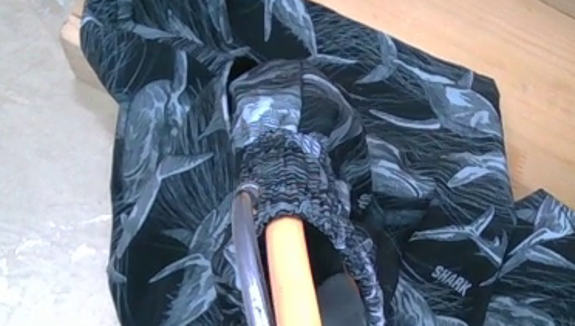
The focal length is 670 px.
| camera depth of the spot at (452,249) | 0.368m |
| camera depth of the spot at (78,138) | 0.438m |
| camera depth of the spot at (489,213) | 0.375m |
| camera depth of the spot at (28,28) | 0.461m |
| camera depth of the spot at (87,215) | 0.421m |
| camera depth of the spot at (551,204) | 0.380m |
